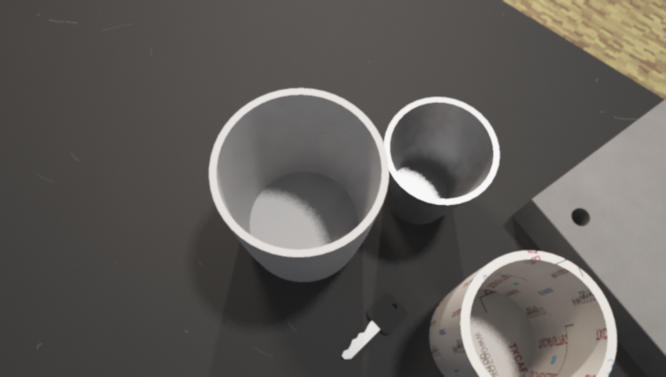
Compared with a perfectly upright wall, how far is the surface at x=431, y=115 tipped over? approx. 7 deg
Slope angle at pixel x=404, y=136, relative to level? approx. 83 deg
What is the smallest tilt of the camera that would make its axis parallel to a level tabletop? approx. 72 deg
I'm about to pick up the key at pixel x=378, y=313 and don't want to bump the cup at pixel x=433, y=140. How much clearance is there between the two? approx. 5.2 cm
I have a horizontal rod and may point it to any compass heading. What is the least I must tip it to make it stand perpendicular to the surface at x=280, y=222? approx. 90 deg
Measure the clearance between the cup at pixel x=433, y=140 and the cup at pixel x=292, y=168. approx. 0.6 cm
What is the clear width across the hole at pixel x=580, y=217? approx. 1.2 cm
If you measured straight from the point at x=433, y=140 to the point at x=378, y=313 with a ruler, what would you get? approx. 12.2 cm
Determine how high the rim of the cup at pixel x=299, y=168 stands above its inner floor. approx. 10.9 cm
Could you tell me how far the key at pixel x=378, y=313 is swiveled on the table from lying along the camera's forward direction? approx. 42 deg
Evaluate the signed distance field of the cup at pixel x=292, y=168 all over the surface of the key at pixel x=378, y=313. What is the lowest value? approx. 3.2 cm
